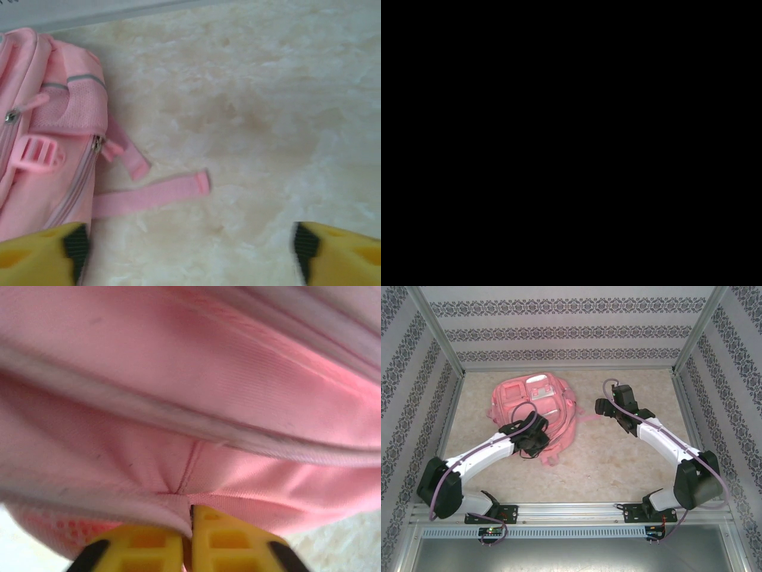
You're trying to reach the loose pink strap at <155, 193>. Move left or right?
Answer:
Pretty sure it's left.
What's the approach-axis offset to the loose pink strap at <155, 193> from the fingertips?
Answer:
Approximately 6 inches.
